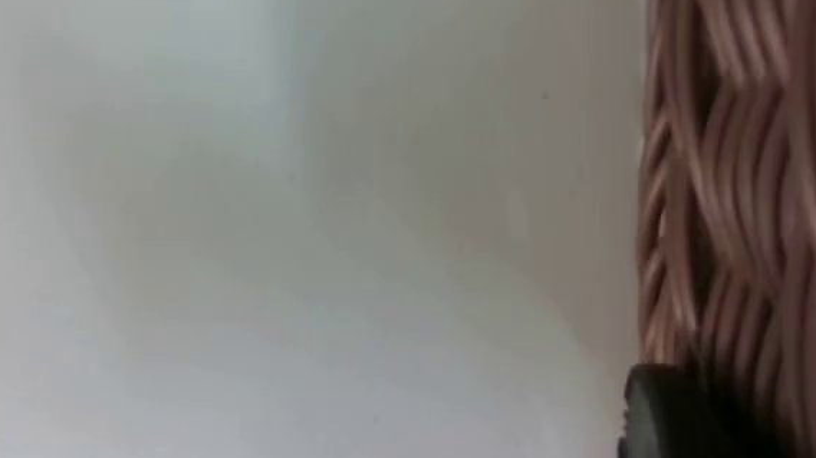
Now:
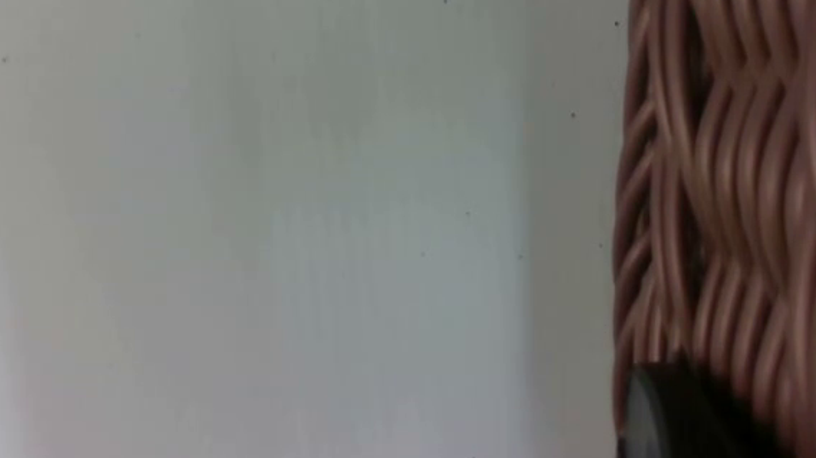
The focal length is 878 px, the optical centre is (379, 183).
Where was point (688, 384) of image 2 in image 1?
on the gripper
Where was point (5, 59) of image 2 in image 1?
out of view
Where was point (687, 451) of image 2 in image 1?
on the gripper
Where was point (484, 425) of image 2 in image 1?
out of view
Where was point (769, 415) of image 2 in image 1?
on the gripper
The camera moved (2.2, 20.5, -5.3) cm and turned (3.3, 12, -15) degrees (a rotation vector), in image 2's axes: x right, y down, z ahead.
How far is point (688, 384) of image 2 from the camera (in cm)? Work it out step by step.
Same point in image 1: it moves with the camera, so can't triangulate
Estimated depth ≈ 13.1 cm
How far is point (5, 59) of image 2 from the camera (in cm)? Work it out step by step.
Same point in image 1: out of view, so can't triangulate
Estimated depth ≈ 19.5 cm
